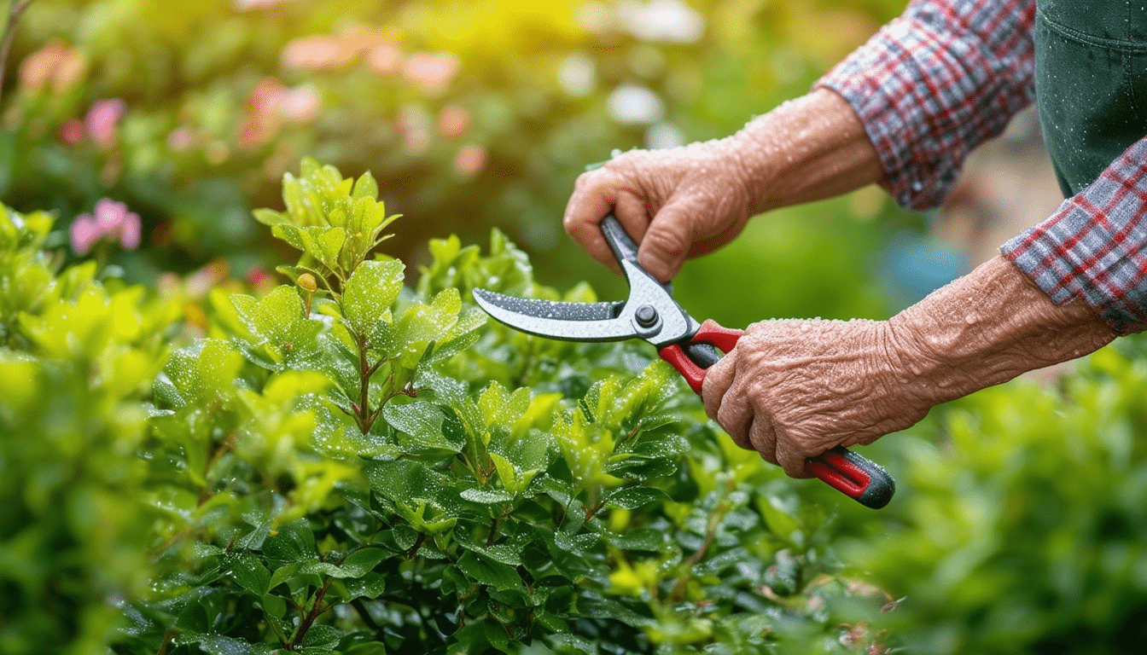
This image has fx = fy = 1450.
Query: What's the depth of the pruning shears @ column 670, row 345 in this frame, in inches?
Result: 26.1 in
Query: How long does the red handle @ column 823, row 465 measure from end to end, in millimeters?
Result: 117 mm
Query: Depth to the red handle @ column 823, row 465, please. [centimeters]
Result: 62.9 cm
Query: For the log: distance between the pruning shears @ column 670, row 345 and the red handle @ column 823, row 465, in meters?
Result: 0.089 m
